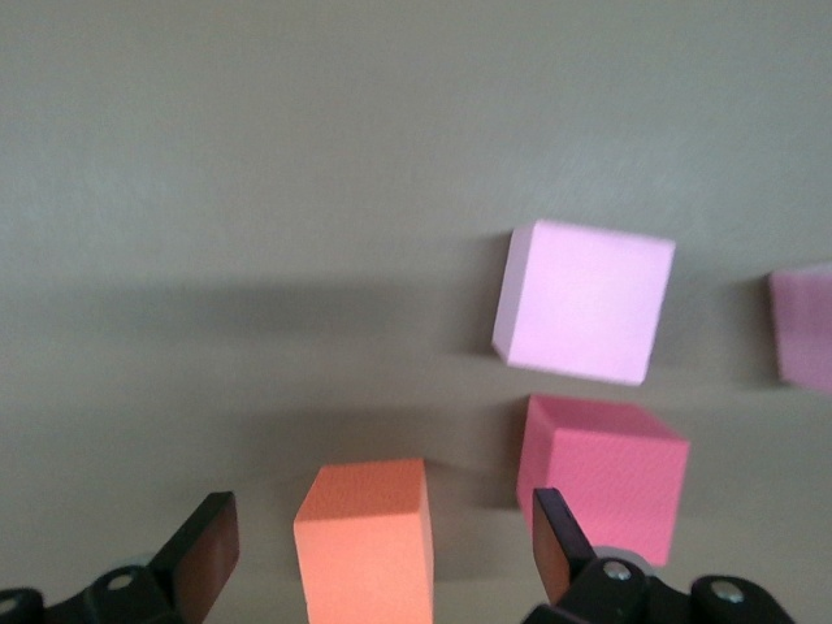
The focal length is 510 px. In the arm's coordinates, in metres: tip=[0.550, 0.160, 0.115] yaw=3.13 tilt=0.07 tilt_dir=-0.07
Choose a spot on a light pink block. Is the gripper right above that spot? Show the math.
Light pink block: pixel (801, 291)
Going straight down, the gripper lands at: (412, 397)
Gap right in the image: about 0.193 m
Gap up in the image: about 0.057 m
Image right, in the arm's axes = (cos(yaw), sin(yaw)) = (cos(3.13), sin(3.13)) = (-1.000, 0.012)
Image up, in the arm's axes = (-sin(yaw), cos(yaw)) = (-0.012, -1.000)
Move = gap right * image right + gap up * image up = 0.193 * (-1.000, 0.012) + 0.057 * (-0.012, -1.000) = (-0.194, -0.055) m
Target = tip + move = (0.550, 0.160) + (-0.194, -0.055) = (0.356, 0.105) m
Distance to move = sqrt((-0.194)^2 + (-0.055)^2) = 0.202 m
Lined up (within 0.02 m)? 0.202 >= 0.02, so no
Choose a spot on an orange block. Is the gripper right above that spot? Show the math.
Orange block: pixel (362, 520)
Going straight down, the gripper lands at: (412, 397)
Gap right in the image: about -0.019 m
Gap up in the image: about -0.040 m
Image right, in the arm's axes = (cos(yaw), sin(yaw)) = (cos(3.13), sin(3.13)) = (-1.000, 0.012)
Image up, in the arm's axes = (-sin(yaw), cos(yaw)) = (-0.012, -1.000)
Move = gap right * image right + gap up * image up = -0.019 * (-1.000, 0.012) + (-0.040) * (-0.012, -1.000) = (0.019, 0.040) m
Target = tip + move = (0.550, 0.160) + (0.019, 0.040) = (0.569, 0.200) m
Distance to move = sqrt(0.019^2 + 0.040^2) = 0.044 m
Lined up (within 0.02 m)? 0.044 >= 0.02, so no
